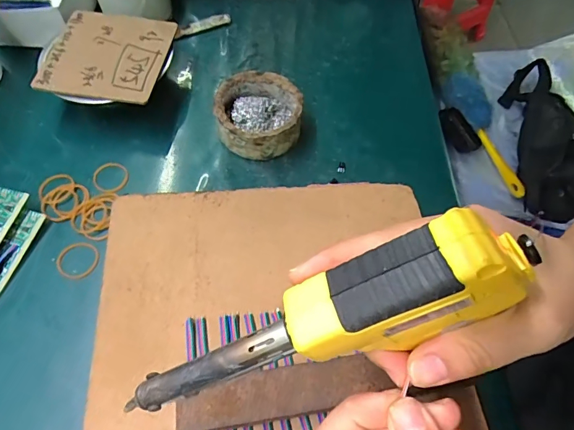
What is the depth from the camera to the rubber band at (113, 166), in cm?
37.5
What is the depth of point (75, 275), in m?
0.332
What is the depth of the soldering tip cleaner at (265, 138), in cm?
39.3
